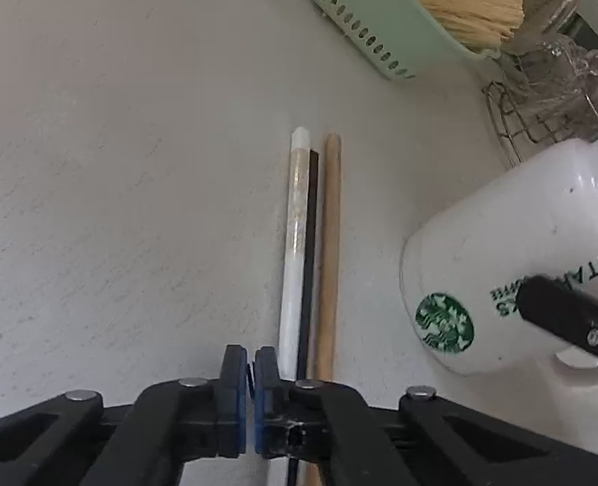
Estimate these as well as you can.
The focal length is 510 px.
What's the distance to point (368, 376) from the camera position? Round it.
21cm
Work out how far point (220, 429) is from the camera's viewpoint. Round it.
10cm
Tell me by how much point (511, 75) is farther from the camera than point (499, 416). Round it.
19cm
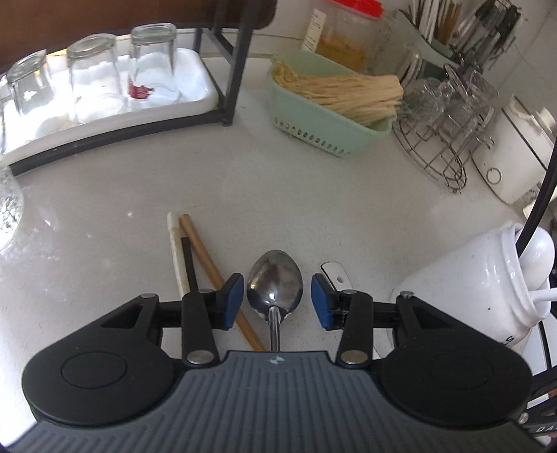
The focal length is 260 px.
What's the distance to point (321, 344) from the camera position? Round it.
17cm
Work out how far point (309, 209) is from the camera's viewpoint. Round it.
23cm
Tell me by how much point (205, 61) is farther from the camera than point (415, 221). Round it.
6cm
